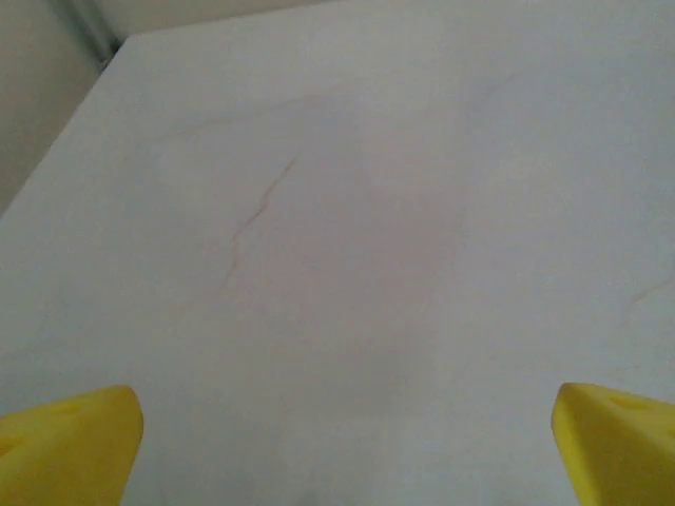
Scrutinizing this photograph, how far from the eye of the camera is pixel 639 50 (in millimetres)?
265

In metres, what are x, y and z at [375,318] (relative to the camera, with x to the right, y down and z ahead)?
(0.017, 0.030, 0.185)

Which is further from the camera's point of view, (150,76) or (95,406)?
(150,76)

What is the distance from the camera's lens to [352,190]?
23.5 cm

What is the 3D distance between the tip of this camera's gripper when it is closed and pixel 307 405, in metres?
0.081

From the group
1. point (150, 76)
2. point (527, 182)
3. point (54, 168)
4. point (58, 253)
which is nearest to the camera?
point (527, 182)

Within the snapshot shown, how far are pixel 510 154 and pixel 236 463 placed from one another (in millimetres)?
205

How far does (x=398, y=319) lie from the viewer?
0.183 meters

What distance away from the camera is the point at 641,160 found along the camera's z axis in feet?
0.692

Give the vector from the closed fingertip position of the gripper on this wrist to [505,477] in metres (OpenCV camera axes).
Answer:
(0.056, 0.042, 0.047)

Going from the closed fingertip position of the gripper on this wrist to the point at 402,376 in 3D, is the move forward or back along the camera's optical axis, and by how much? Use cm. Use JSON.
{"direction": "forward", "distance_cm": 7.4}

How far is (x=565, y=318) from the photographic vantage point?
17.0cm

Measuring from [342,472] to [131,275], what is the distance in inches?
6.10

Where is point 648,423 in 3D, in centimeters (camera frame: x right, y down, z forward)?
(5.3, 2.9, 7.0)

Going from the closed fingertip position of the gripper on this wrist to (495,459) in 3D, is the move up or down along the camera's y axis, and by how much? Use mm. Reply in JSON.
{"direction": "down", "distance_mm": 38}

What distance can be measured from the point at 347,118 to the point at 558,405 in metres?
0.226

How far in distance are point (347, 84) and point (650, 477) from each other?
11.28 inches

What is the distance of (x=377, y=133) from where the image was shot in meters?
0.262

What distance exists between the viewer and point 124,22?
450mm

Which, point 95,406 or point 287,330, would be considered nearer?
point 95,406

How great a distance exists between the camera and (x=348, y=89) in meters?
0.298

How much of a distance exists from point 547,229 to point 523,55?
156 millimetres

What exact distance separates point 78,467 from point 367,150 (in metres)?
0.216

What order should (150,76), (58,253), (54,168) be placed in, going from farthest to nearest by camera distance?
1. (150,76)
2. (54,168)
3. (58,253)

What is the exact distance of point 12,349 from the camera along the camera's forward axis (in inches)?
8.41

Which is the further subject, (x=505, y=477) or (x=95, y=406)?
(x=505, y=477)

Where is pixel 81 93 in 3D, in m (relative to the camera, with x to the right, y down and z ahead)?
(-0.263, -0.163, 0.421)
